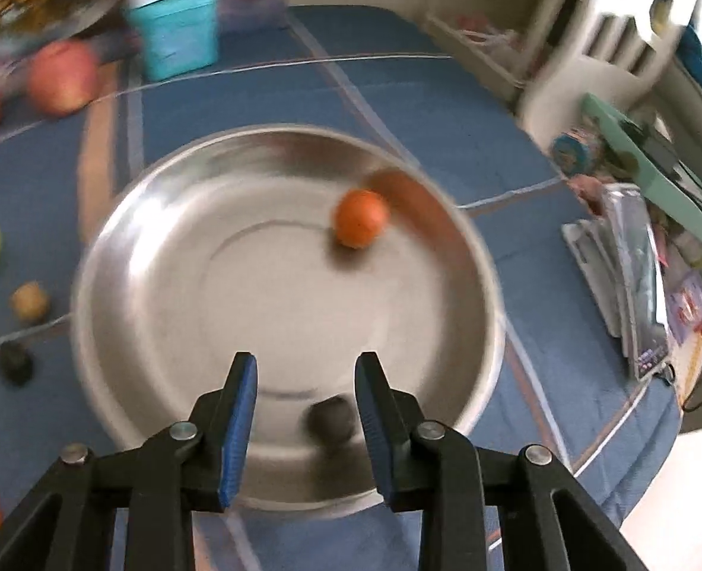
Operator: distance from camera to point (479,304)?
(1) 20.4 centimeters
(2) 13.1 centimeters
(3) 31.7 centimeters
Robot: 1
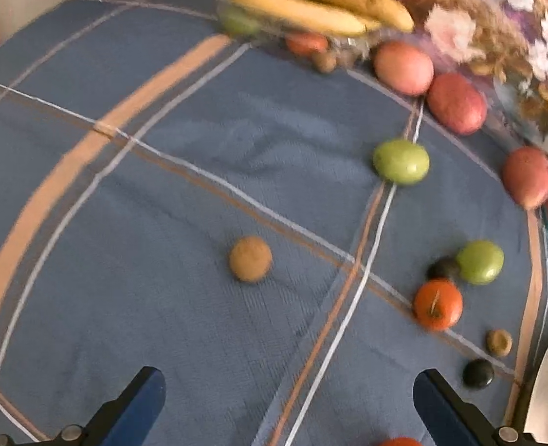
Operator: distance from camera to point (124,263)?
(1) 17.2 centimeters
(2) 47.4 centimeters
(3) 28.6 centimeters
(4) 10.4 centimeters
Robot: 1
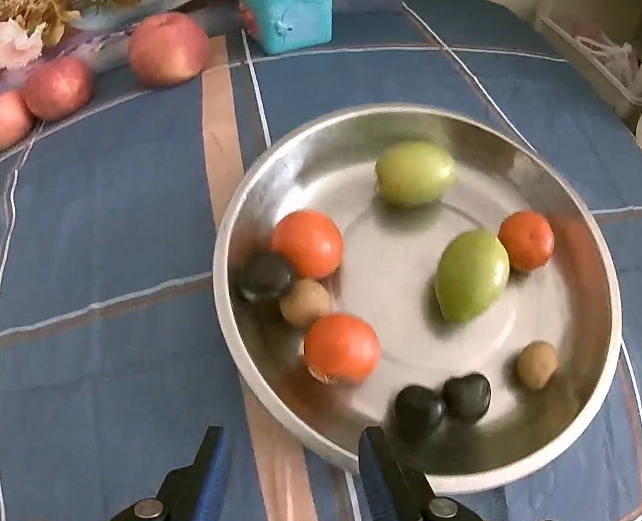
Operator: distance from camera to point (154,381)?
(1) 10.8 centimeters
(2) 19.2 centimeters
Robot: 2
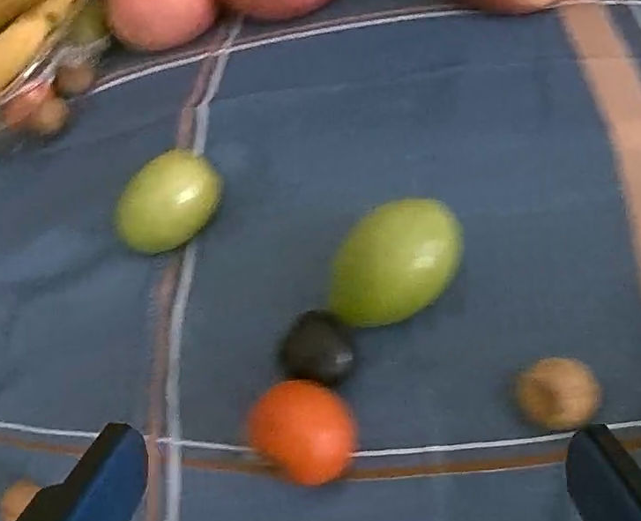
Operator: distance from camera to point (467,166)?
(1) 6.8 centimeters
(2) 21.9 centimeters
(3) 3.8 centimeters
(4) 12.2 centimeters
Robot: 2
